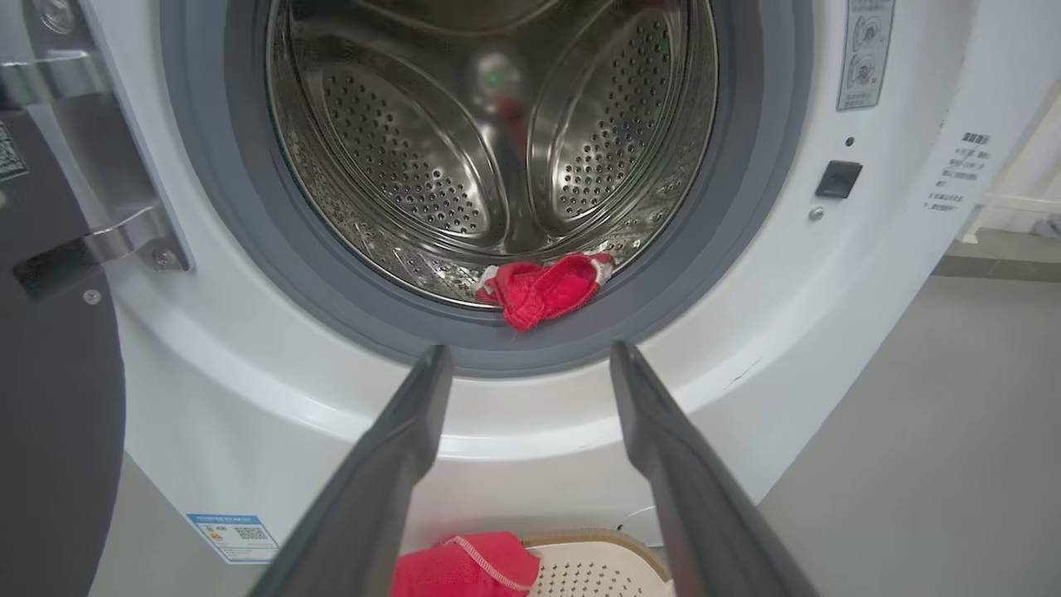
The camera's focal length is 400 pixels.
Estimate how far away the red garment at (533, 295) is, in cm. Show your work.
Actual span ≈ 10.5 cm
Endpoints: (483, 303), (601, 285)
Apparent span = √((601 − 483)² + (303 − 285)²) = 119 px
Depth = focal length × actual span ÷ apparent span = 400 × 10.5 ÷ 119 = 35.3 cm
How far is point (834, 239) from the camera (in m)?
0.267
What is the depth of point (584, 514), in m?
0.419
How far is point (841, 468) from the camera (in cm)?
63.8
